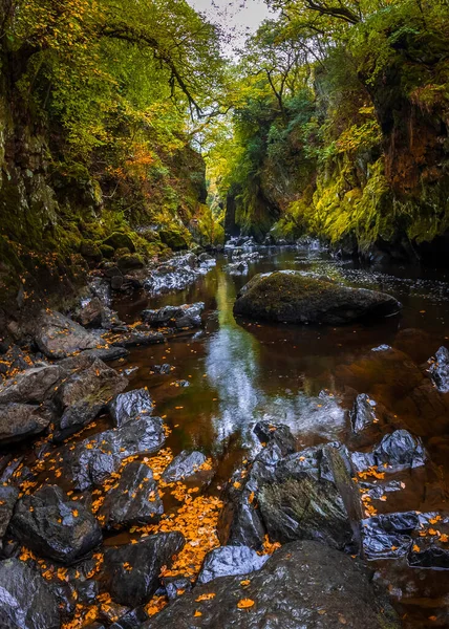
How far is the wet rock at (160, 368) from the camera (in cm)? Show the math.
Edges: (150, 370), (173, 368)
Physical size ≈ 42.9 cm
Size in the image = sqrt((173 - 150)^2 + (370 - 368)^2) = 23 px
Focal length ≈ 360 px
Distance from the camera = focal length * physical size / size in the image = 360 * 42.9 / 23 = 671.5 cm
